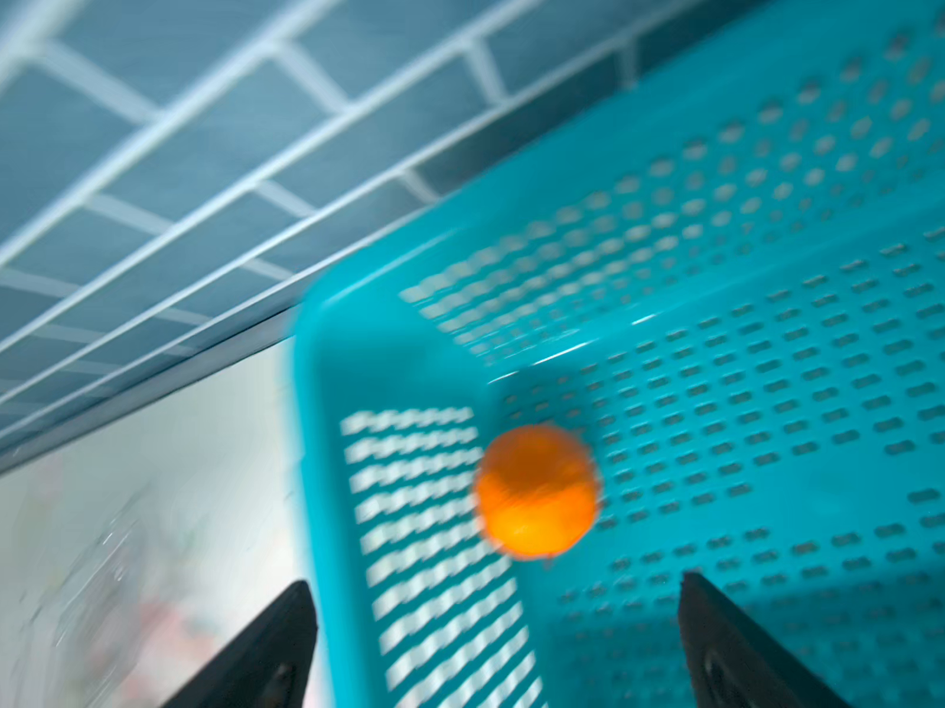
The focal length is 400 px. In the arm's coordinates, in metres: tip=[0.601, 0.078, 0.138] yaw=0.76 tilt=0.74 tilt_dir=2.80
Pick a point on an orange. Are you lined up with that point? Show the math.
Orange: at (537, 480)
Spot straight below the gripper: (557, 533)
Offset right in the image ≈ -0.007 m
Offset up in the image ≈ 0.019 m
Image right, in the arm's axes = (cos(yaw), sin(yaw)) = (cos(0.76), sin(0.76)) = (0.725, 0.689)
Image up, in the arm's axes = (-sin(yaw), cos(yaw)) = (-0.689, 0.725)
Move = offset right * image right + offset up * image up = -0.007 * (0.725, 0.689) + 0.019 * (-0.689, 0.725) = (-0.018, 0.009) m
Goal = tip + move = (0.601, 0.078) + (-0.018, 0.009) = (0.583, 0.087) m
Distance to move = sqrt((-0.018)^2 + 0.009^2) = 0.02012 m
Lined up (within 0.02 m)? 0.02012 >= 0.02, so no
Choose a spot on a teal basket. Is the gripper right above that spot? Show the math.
Teal basket: at (742, 284)
Spot straight below the gripper: (557, 533)
Offset right in the image ≈ 0.082 m
Offset up in the image ≈ 0.105 m
Image right, in the arm's axes = (cos(yaw), sin(yaw)) = (cos(0.76), sin(0.76)) = (0.725, 0.689)
Image up, in the arm's axes = (-sin(yaw), cos(yaw)) = (-0.689, 0.725)
Move = offset right * image right + offset up * image up = 0.082 * (0.725, 0.689) + 0.105 * (-0.689, 0.725) = (-0.013, 0.133) m
Goal = tip + move = (0.601, 0.078) + (-0.013, 0.133) = (0.588, 0.211) m
Distance to move = sqrt((-0.013)^2 + 0.133^2) = 0.134 m
Lined up (within 0.02 m)? 0.134 >= 0.02, so no
